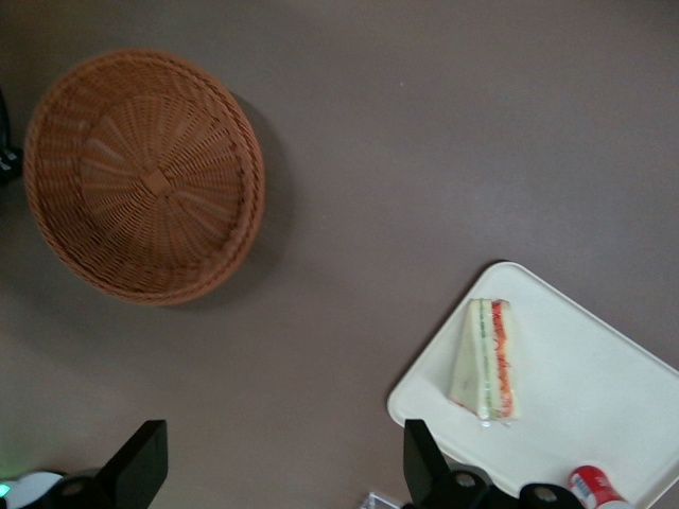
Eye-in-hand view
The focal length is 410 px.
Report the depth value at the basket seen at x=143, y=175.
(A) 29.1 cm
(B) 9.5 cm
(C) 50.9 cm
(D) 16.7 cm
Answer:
C
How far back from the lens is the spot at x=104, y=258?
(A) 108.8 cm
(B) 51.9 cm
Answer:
B
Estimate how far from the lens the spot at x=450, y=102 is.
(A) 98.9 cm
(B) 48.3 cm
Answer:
B
